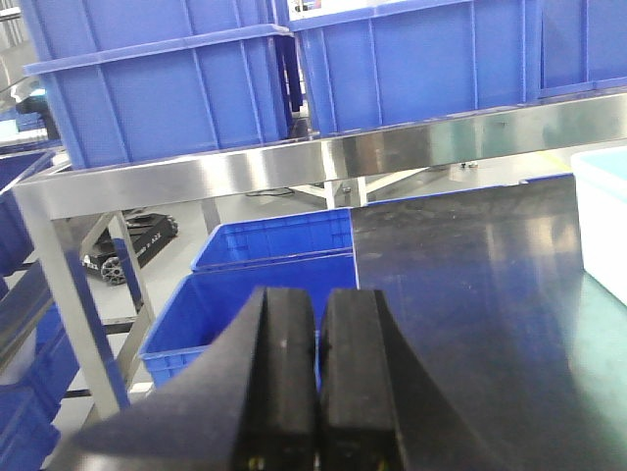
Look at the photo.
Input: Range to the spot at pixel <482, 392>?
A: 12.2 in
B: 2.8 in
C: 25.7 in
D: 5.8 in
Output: A: 12.2 in
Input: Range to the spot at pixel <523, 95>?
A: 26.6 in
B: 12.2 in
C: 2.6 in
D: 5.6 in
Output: A: 26.6 in
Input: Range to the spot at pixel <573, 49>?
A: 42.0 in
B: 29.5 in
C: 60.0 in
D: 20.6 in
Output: B: 29.5 in
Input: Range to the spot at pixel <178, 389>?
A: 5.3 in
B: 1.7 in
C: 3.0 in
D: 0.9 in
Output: C: 3.0 in
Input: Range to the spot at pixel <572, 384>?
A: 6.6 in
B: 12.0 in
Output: B: 12.0 in
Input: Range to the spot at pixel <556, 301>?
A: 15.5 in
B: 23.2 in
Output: A: 15.5 in
